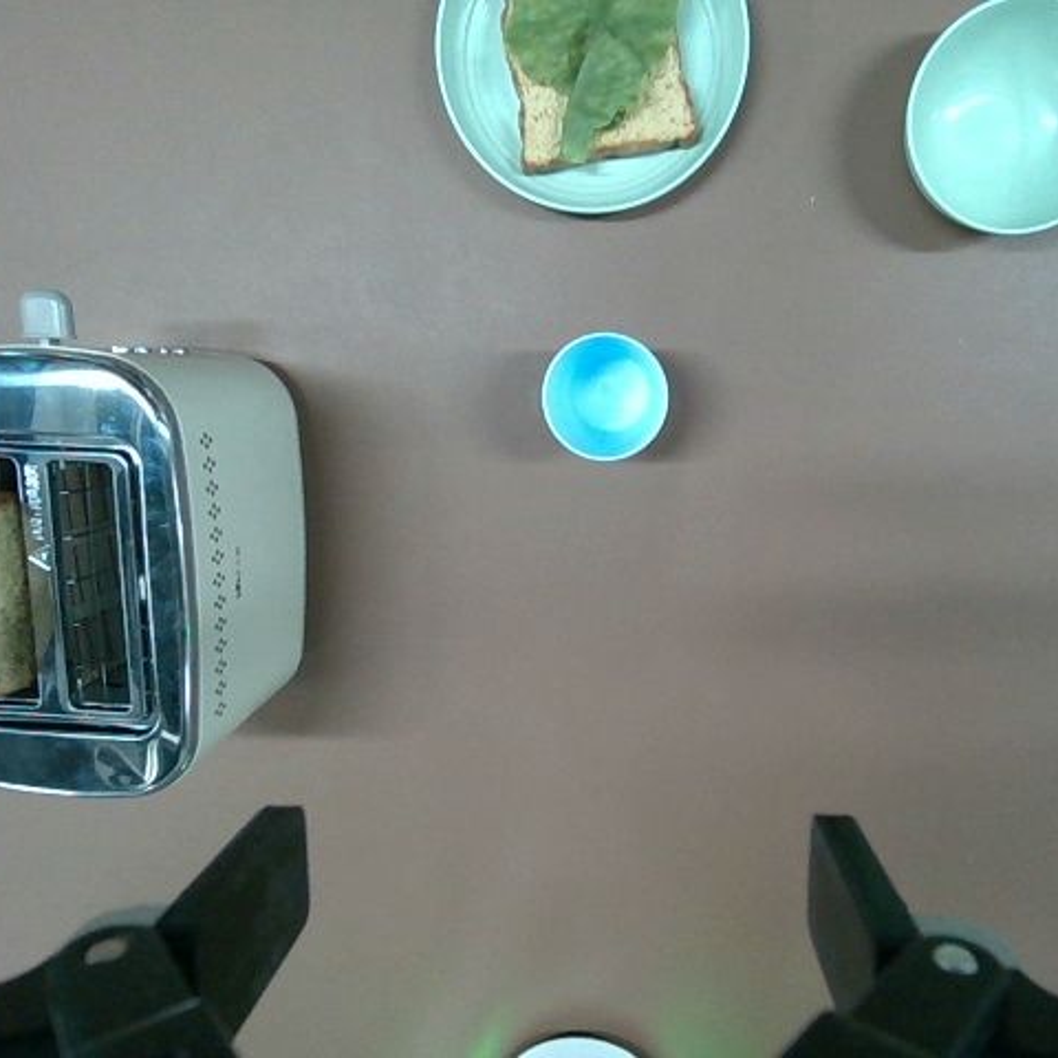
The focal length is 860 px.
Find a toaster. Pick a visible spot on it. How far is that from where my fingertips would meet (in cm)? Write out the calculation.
Where the fingertips would meet: at (559, 861), depth ≈ 16.4 cm
Toaster: at (148, 461), depth ≈ 43.9 cm
Ahead = object depth − fingertip depth = 43.9 − 16.4 = 27.5 cm
Right of the fingertips ≈ -23.0 cm
Down from the fingertips ≈ -10.2 cm
Total distance = √(ahead² + right² + down²) = √(27.5² + (-23.0)² + (-10.2)²) = 37.3 cm
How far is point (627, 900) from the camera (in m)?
0.676
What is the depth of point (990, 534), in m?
0.610
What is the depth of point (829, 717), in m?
0.640
